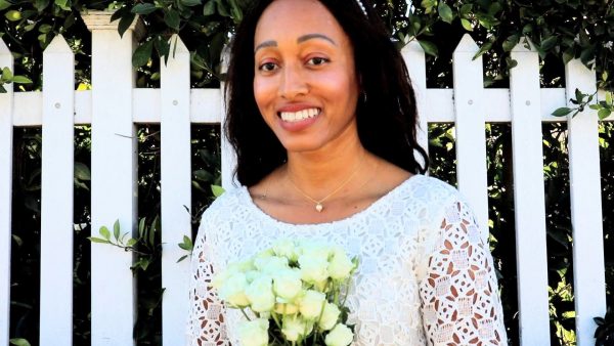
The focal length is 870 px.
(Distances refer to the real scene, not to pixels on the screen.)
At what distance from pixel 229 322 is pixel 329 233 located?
0.30 metres

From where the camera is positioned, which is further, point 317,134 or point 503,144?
point 503,144

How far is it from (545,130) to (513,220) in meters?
0.33

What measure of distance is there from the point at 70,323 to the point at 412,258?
1.19 metres

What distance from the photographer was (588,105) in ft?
8.14

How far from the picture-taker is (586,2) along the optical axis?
8.13 ft

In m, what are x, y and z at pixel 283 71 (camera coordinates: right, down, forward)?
(-0.05, -0.21, 1.76)

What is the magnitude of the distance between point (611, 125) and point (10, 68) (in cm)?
191

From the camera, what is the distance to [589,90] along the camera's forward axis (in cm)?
253

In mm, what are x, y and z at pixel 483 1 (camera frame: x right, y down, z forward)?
(498, -484, 2457)

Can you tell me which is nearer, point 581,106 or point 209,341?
point 209,341

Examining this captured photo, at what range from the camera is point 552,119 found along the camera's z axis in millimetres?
2523

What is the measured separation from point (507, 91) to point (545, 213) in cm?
42

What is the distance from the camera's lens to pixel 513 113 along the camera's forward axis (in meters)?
2.50

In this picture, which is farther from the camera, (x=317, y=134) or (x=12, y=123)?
(x=12, y=123)

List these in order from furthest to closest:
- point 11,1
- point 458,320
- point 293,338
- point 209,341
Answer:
point 11,1
point 209,341
point 458,320
point 293,338

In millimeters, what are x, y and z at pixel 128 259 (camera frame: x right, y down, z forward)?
(-506, 245, 2467)

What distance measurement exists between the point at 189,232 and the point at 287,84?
2.90 feet

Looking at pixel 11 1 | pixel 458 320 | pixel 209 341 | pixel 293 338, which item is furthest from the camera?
pixel 11 1

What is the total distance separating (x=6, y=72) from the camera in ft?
7.98

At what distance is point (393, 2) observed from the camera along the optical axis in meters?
2.62

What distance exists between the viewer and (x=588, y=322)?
2.52 metres

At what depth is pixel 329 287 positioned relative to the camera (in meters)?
1.46
